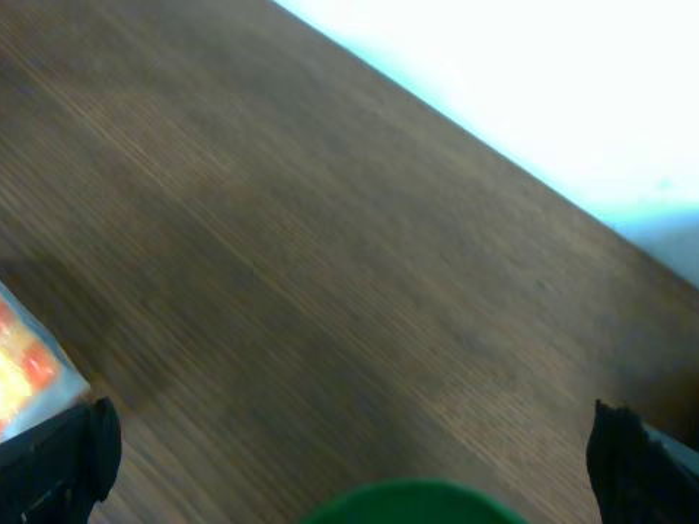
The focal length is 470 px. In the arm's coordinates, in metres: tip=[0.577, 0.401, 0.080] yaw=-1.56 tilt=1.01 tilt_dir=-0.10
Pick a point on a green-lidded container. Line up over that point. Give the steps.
Green-lidded container: pixel (415, 501)
Going straight down, the gripper lands at: (302, 488)
Gap right in the picture ≈ 0.014 m
Gap up in the picture ≈ -0.012 m
Picture right, in the arm's axes = (cos(yaw), sin(yaw)) = (cos(-1.56), sin(-1.56)) = (0.011, -1.000)
Picture up, in the arm's axes = (-sin(yaw), cos(yaw)) = (1.000, 0.011)
Move = gap right × picture right + gap up × picture up = 0.014 × (0.011, -1.000) + (-0.012) × (1.000, 0.011) = (-0.012, -0.014) m
Target = tip + move = (0.577, 0.401) + (-0.012, -0.014) = (0.565, 0.387) m
Length of the move = √((-0.012)² + (-0.014)²) = 0.018 m
Lined up before the move (within 0.02 m)? 0.018 < 0.02, so yes
